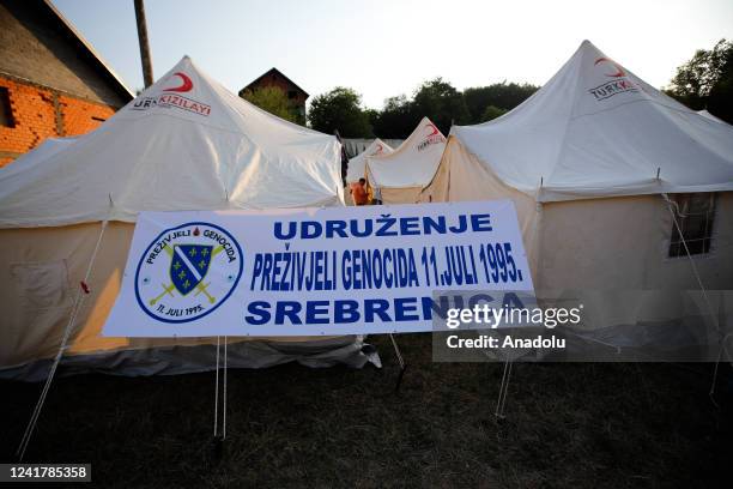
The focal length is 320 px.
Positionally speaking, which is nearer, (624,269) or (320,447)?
(320,447)

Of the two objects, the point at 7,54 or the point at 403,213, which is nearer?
the point at 403,213

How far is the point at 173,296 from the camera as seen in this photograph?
267 cm

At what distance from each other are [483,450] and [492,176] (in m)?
3.42

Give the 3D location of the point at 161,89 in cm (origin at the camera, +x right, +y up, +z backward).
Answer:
(-283, 214, -441)

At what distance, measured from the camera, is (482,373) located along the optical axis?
384 cm

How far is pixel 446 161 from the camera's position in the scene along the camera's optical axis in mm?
6410

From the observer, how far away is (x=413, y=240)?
3.00 meters

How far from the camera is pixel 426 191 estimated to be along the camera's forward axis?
7.76 metres

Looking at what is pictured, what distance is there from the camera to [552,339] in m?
4.12

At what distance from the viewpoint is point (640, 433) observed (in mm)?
2869

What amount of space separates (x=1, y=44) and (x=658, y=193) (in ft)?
47.1

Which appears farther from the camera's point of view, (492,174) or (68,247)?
(492,174)

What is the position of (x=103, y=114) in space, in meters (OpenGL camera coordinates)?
(-9.61, 4.75, -11.70)

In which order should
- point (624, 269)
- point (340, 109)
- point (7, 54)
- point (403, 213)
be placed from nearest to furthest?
1. point (403, 213)
2. point (624, 269)
3. point (7, 54)
4. point (340, 109)

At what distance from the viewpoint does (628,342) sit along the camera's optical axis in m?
3.98

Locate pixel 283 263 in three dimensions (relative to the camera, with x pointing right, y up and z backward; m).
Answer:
(-0.75, -0.17, -2.87)

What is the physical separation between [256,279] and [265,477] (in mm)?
1562

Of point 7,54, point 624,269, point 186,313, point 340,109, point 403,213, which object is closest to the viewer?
point 186,313

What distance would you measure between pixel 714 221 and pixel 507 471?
4.55 metres

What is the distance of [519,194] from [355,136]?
37.7m

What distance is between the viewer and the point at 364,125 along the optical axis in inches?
1580

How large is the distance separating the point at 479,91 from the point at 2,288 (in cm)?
6253
